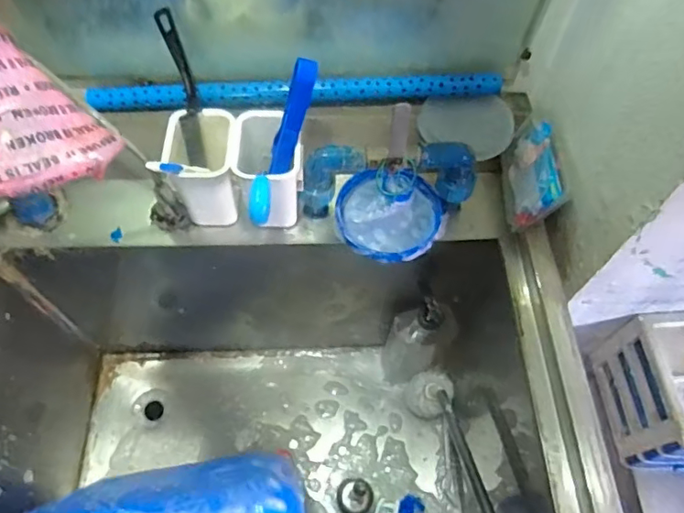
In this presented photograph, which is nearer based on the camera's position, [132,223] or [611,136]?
[611,136]

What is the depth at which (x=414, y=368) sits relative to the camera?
0.86 m

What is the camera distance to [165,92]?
2.065ft

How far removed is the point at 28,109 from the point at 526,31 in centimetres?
54.5

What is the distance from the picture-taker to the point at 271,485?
0.52m

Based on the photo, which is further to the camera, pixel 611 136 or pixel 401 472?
pixel 401 472

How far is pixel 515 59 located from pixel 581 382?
0.37 meters

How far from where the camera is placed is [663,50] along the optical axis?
443mm

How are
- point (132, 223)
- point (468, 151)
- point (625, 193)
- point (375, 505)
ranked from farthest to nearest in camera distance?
point (375, 505)
point (132, 223)
point (468, 151)
point (625, 193)

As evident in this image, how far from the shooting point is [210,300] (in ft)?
3.27

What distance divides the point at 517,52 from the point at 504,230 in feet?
0.67

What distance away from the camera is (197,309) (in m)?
1.00

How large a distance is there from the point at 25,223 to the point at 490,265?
60.2 centimetres

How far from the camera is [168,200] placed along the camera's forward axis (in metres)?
0.61

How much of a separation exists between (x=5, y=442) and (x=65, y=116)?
0.61m

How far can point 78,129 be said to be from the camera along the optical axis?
21.2cm

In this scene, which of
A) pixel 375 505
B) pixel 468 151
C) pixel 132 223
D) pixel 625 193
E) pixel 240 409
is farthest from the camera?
pixel 240 409

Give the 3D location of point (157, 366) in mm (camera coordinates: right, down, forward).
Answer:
(-327, 196, 950)

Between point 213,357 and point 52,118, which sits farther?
point 213,357

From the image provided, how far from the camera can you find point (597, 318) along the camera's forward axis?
0.69 meters

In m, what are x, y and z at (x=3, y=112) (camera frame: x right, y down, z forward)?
(-0.123, -0.052, 0.193)

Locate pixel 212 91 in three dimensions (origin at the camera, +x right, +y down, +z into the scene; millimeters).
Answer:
(-150, -192, 624)

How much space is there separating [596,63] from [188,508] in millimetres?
584
